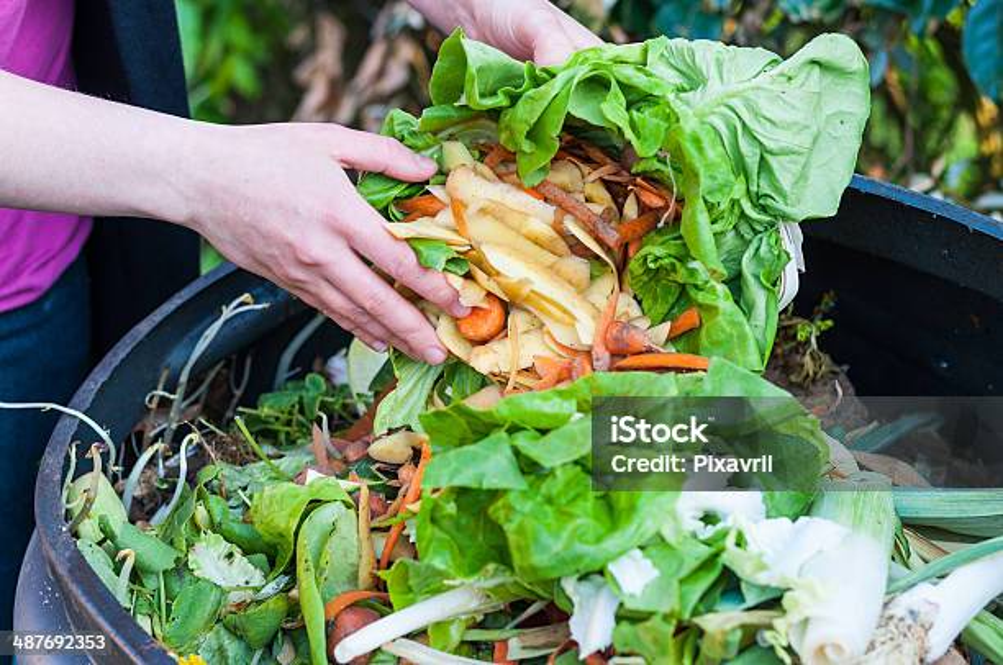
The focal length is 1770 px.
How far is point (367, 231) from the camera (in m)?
0.960
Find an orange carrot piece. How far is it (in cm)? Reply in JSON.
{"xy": [405, 503], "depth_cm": 97.9}
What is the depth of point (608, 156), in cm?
101.1
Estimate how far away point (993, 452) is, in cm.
117.4
